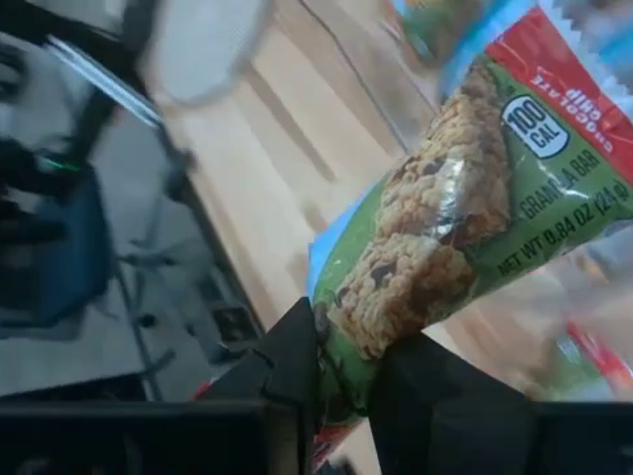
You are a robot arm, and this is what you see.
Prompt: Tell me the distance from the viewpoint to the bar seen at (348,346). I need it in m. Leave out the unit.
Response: 0.081

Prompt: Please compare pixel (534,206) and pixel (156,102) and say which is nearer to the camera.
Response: pixel (534,206)

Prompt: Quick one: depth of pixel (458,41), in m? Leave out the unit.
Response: 0.278

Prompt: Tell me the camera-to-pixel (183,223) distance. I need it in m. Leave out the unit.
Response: 0.483

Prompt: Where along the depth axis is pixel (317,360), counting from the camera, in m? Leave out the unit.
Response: 0.084

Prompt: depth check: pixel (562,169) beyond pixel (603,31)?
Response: no

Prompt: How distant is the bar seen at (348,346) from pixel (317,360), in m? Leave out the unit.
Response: 0.008

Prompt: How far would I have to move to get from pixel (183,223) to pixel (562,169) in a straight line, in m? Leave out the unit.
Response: 0.454

